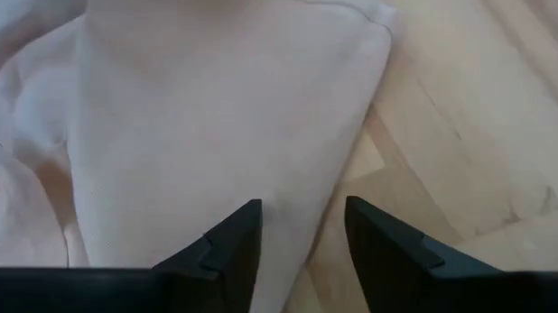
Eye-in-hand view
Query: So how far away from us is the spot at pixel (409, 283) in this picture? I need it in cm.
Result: Approximately 6.5 cm
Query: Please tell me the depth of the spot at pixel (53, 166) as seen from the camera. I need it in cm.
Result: Approximately 14.3 cm
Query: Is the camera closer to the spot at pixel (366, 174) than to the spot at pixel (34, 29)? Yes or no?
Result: Yes
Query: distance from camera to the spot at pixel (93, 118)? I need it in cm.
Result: Approximately 14.1 cm
